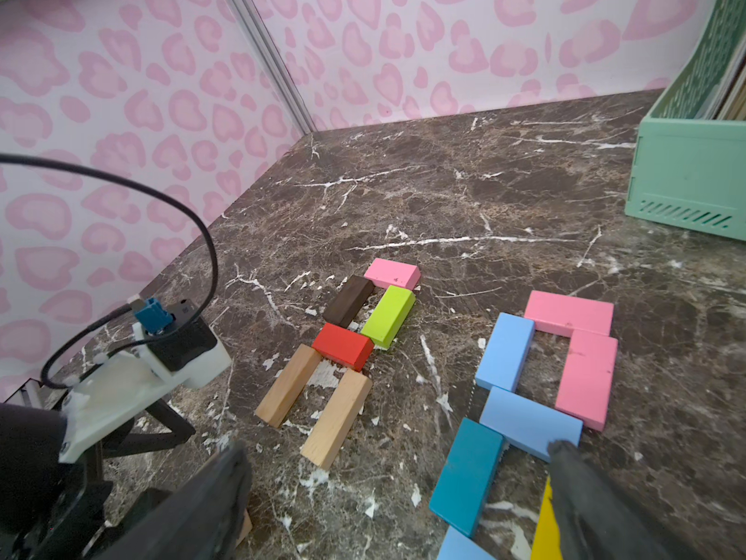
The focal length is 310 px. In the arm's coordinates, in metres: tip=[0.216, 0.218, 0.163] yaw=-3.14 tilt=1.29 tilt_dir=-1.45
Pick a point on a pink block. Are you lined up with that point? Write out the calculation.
Pink block: at (585, 388)
Going straight down, the gripper lands at: (484, 546)
Gap right in the picture ≈ 0.085 m
Gap up in the picture ≈ 0.075 m
Picture right, in the arm's axes = (cos(yaw), sin(yaw)) = (cos(-3.14), sin(-3.14)) = (-1.000, -0.002)
Picture up, in the arm's axes = (-sin(yaw), cos(yaw)) = (0.002, -1.000)
Move = gap right × picture right + gap up × picture up = 0.085 × (-1.000, -0.002) + 0.075 × (0.002, -1.000) = (-0.085, -0.075) m
New position = tip + move = (0.216, 0.218) + (-0.085, -0.075) = (0.131, 0.143) m
Distance to move = √((-0.085)² + (-0.075)²) = 0.113 m
Lined up (within 0.02 m)? 0.113 ≥ 0.02, so no
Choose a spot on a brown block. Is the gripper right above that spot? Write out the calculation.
Brown block: at (296, 374)
Going straight down, the gripper lands at: (484, 546)
Gap right in the picture ≈ -0.159 m
Gap up in the picture ≈ 0.130 m
Picture right, in the arm's axes = (cos(yaw), sin(yaw)) = (cos(-3.14), sin(-3.14)) = (-1.000, -0.002)
Picture up, in the arm's axes = (-sin(yaw), cos(yaw)) = (0.002, -1.000)
Move = gap right × picture right + gap up × picture up = -0.159 × (-1.000, -0.002) + 0.130 × (0.002, -1.000) = (0.159, -0.130) m
New position = tip + move = (0.216, 0.218) + (0.159, -0.130) = (0.375, 0.088) m
Distance to move = √(0.159² + (-0.130)²) = 0.205 m
Lined up (within 0.02 m)? 0.205 ≥ 0.02, so no
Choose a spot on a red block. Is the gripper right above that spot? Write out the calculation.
Red block: at (346, 346)
Going straight down, the gripper lands at: (484, 546)
Gap right in the picture ≈ -0.105 m
Gap up in the picture ≈ 0.147 m
Picture right, in the arm's axes = (cos(yaw), sin(yaw)) = (cos(-3.14), sin(-3.14)) = (-1.000, -0.002)
Picture up, in the arm's axes = (-sin(yaw), cos(yaw)) = (0.002, -1.000)
Move = gap right × picture right + gap up × picture up = -0.105 × (-1.000, -0.002) + 0.147 × (0.002, -1.000) = (0.105, -0.147) m
New position = tip + move = (0.216, 0.218) + (0.105, -0.147) = (0.321, 0.071) m
Distance to move = √(0.105² + (-0.147)²) = 0.181 m
Lined up (within 0.02 m)? 0.181 ≥ 0.02, so no
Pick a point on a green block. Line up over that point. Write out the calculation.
Green block: at (386, 319)
Going straight down, the gripper lands at: (484, 546)
Gap right in the picture ≈ -0.063 m
Gap up in the picture ≈ 0.168 m
Picture right, in the arm's axes = (cos(yaw), sin(yaw)) = (cos(-3.14), sin(-3.14)) = (-1.000, -0.002)
Picture up, in the arm's axes = (-sin(yaw), cos(yaw)) = (0.002, -1.000)
Move = gap right × picture right + gap up × picture up = -0.063 × (-1.000, -0.002) + 0.168 × (0.002, -1.000) = (0.063, -0.168) m
New position = tip + move = (0.216, 0.218) + (0.063, -0.168) = (0.279, 0.050) m
Distance to move = √(0.063² + (-0.168)²) = 0.179 m
Lined up before the move (within 0.02 m)? 0.179 ≥ 0.02, so no
